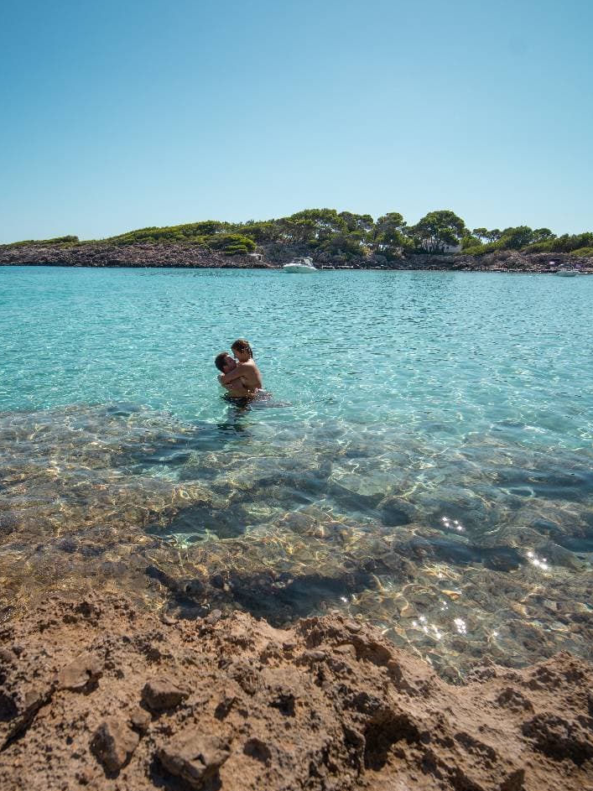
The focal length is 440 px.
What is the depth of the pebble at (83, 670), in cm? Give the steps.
Edges: (58, 689), (102, 660)
Actual span: about 29.2 cm
Apparent span = sqrt((102 - 58)^2 + (689 - 660)^2) = 53 px
Depth = focal length * actual span / apparent span = 440 * 29.2 / 53 = 242.4 cm
